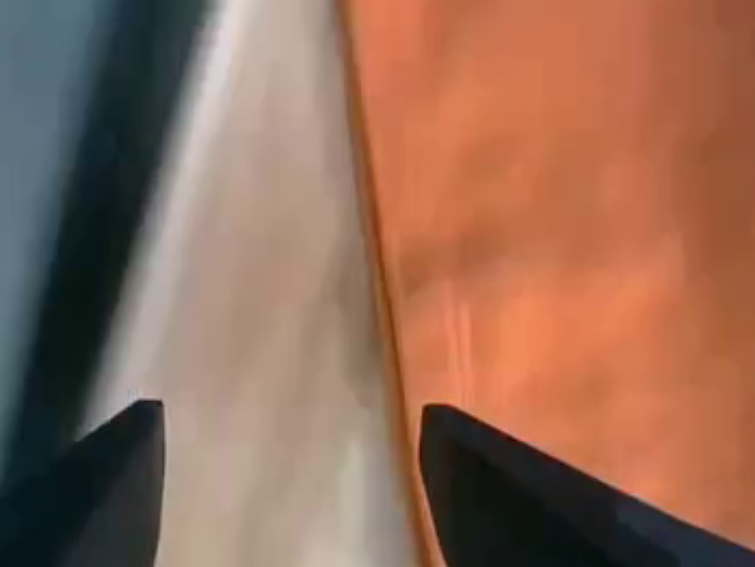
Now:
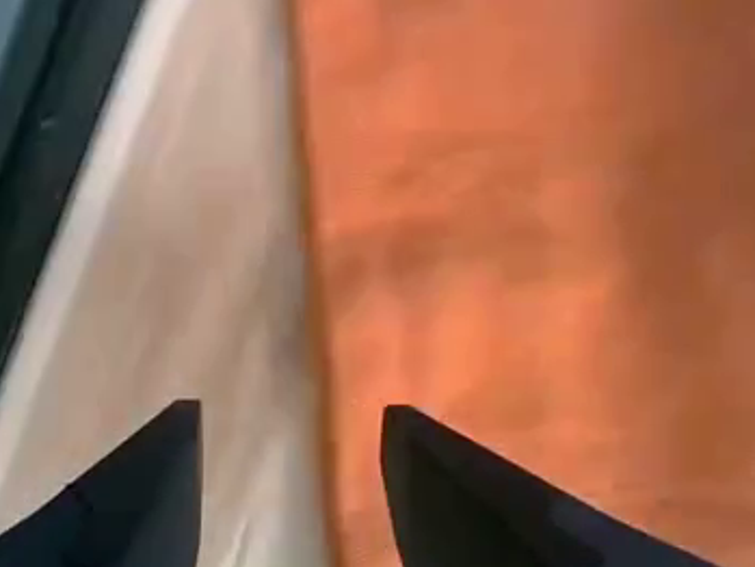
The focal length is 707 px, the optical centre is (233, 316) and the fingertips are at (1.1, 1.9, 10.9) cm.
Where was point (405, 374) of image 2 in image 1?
[471, 370]
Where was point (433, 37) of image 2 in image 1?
[482, 42]
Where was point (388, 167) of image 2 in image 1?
[447, 172]
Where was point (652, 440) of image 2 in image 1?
[717, 421]
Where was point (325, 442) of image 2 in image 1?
[403, 438]
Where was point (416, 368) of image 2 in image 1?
[482, 364]
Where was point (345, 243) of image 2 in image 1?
[408, 244]
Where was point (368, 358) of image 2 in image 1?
[437, 355]
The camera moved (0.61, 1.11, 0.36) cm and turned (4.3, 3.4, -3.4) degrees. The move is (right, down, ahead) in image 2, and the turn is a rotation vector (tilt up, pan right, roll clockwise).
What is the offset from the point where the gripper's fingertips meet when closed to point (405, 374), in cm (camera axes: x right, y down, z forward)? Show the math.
Match in image 1: (471, 370)
Lens distortion: small
With the camera's turn undone = (471, 370) rotated by (-4.3, -3.4, 3.4) degrees = (422, 435)
Disparity in y = 435 - 374 = 61 px
Pixels from centre = 435 - 316 = 119 px
Depth = (focal length * move down - pixels from centre * move ahead) / disparity = (707 * 1.11 - 119 * 0.36) / 61 = (784.77 - 42.84) / 61 = 741.93 / 61 = 12.2 cm
Right of the camera = (x - centre x) * depth / focal length = (405 - 233) * 12.2 / 707 = 3.0 cm
Down from the camera = (y - centre y) * depth / focal length = (374 - 316) * 12.2 / 707 = 1.0 cm
Offset = (right, down, depth) - fingertips = (3.0, 1.0, 12.2) - (1.1, 1.9, 10.9) = (1.9, -0.9, 1.3) cm
Would closing now pinch that exact spot? no
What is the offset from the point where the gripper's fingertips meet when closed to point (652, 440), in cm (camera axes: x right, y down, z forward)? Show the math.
Match in image 1: (717, 421)
Lens distortion: small
With the camera's turn undone = (717, 421) rotated by (-4.3, -3.4, 3.4) degrees = (656, 498)
Disparity in y = 498 - 440 = 58 px
Pixels from centre = 498 - 316 = 182 px
Depth = (focal length * move down - pixels from centre * move ahead) / disparity = (707 * 1.11 - 182 * 0.36) / 58 = (784.77 - 65.52) / 58 = 719.25 / 58 = 12.4 cm
Right of the camera = (x - centre x) * depth / focal length = (652 - 233) * 12.4 / 707 = 7.3 cm
Down from the camera = (y - centre y) * depth / focal length = (440 - 316) * 12.4 / 707 = 2.2 cm
Offset = (right, down, depth) - fingertips = (7.3, 2.2, 12.4) - (1.1, 1.9, 10.9) = (6.2, 0.3, 1.5) cm
Would closing now pinch that exact spot? no
